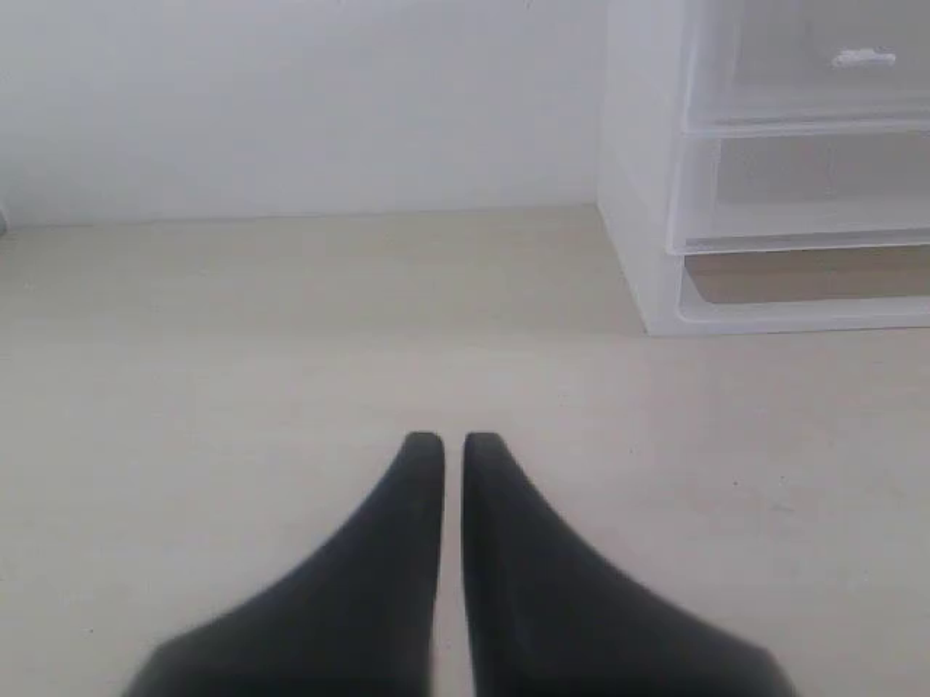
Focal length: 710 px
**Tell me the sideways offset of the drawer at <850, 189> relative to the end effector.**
Right 24.2 centimeters.

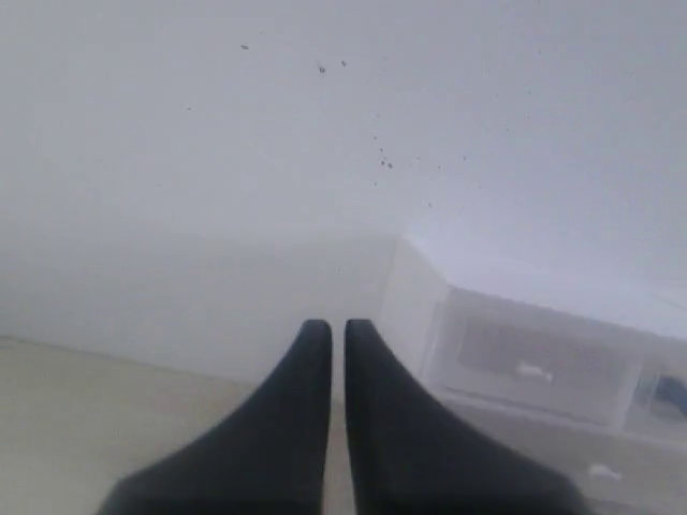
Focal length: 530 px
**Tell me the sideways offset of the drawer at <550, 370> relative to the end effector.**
Right 17.8 centimeters.

